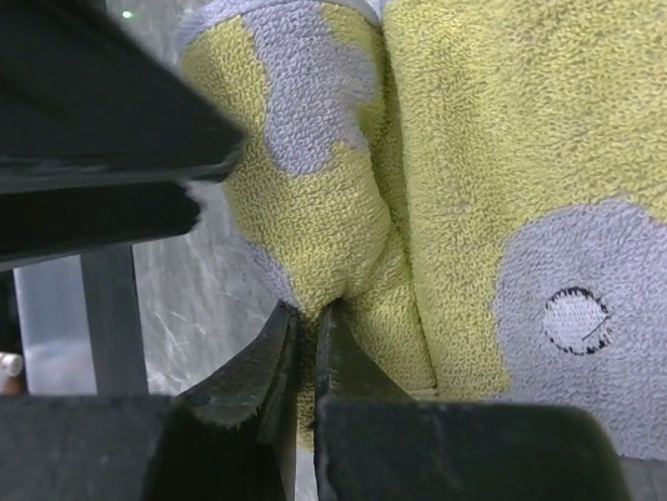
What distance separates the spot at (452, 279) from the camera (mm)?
About 130 mm.
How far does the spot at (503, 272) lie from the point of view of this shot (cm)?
Roughly 12.2 cm from the viewpoint.
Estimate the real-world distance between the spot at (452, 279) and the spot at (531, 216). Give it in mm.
Straight line: 26 mm.
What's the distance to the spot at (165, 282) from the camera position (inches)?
Close to 12.0 in.
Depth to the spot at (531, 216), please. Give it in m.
Its depth is about 0.116 m.
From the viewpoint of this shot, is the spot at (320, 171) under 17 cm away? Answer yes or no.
Yes.
